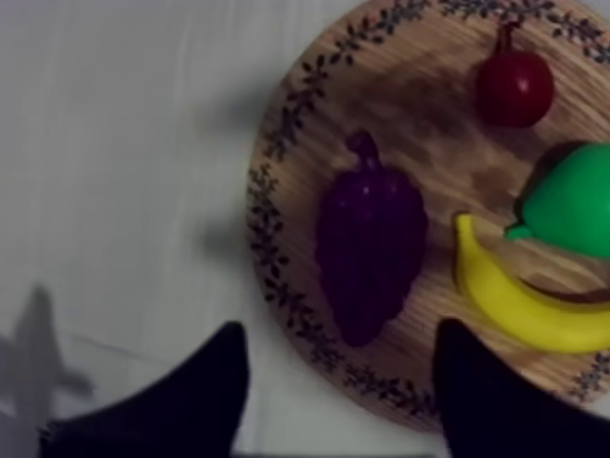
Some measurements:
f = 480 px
the surface at (392, 422) observed depth (centimetres): 29.2
the surface at (191, 163) distance from viewpoint (centimetres): 33.2
range to the surface at (476, 219) (centimetres): 27.3
distance the surface at (483, 146) to the surface at (347, 366) (centimetres): 16.4
sensor-to-surface at (347, 366) distance (centimetres): 29.9
which farther the surface at (483, 146) or the surface at (552, 339): surface at (483, 146)
the surface at (485, 263) camera distance (centimetres): 25.0
dist the surface at (552, 339) to the surface at (392, 422) (centimetres): 12.0
